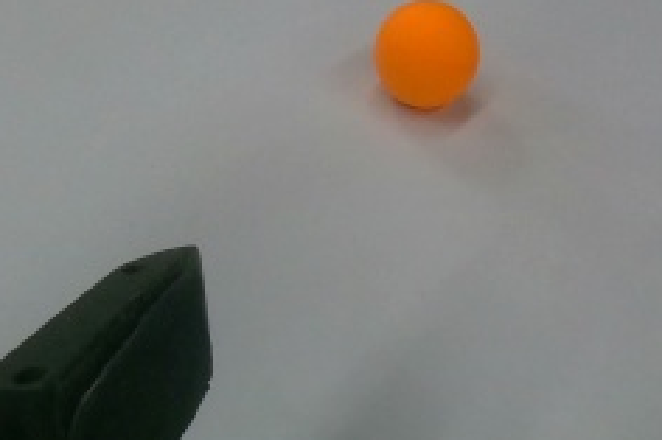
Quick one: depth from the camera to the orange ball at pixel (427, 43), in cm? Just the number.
21.7
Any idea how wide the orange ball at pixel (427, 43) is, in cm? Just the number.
3.8
